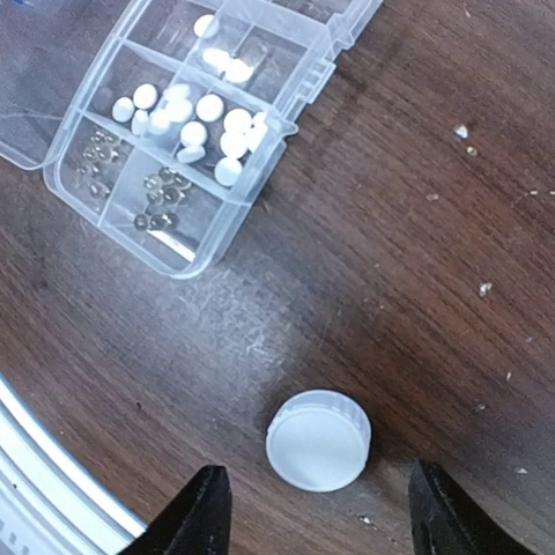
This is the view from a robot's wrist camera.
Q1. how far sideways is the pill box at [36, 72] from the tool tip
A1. left 11.5 cm

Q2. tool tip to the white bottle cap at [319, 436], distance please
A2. 1.4 cm

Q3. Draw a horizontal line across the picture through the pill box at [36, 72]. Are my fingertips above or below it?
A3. below

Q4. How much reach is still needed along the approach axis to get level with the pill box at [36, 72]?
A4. 7.8 cm

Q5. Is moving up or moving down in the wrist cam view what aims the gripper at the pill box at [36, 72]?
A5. up

